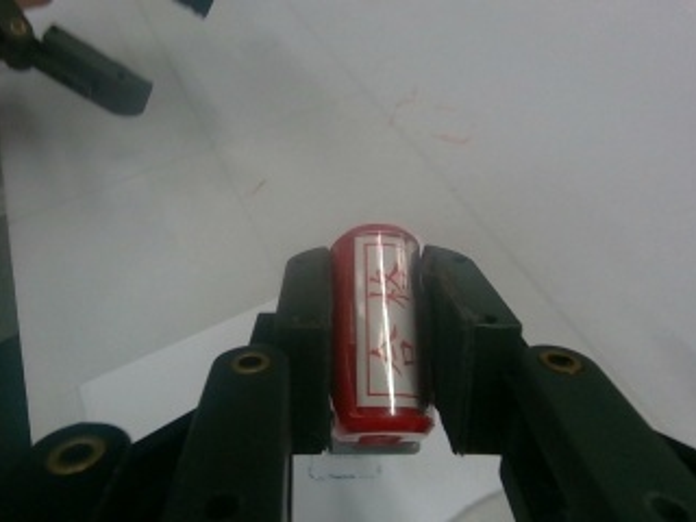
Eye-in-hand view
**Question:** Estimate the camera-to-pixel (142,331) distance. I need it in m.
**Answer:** 0.189 m.

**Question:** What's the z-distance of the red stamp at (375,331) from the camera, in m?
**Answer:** 0.088 m.

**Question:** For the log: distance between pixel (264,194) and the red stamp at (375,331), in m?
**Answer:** 0.154 m.

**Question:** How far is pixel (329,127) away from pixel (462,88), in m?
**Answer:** 0.080 m.

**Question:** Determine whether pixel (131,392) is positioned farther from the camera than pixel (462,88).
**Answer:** No.

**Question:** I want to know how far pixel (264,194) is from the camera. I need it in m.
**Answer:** 0.228 m.

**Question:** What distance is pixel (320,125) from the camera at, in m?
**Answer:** 0.255 m.

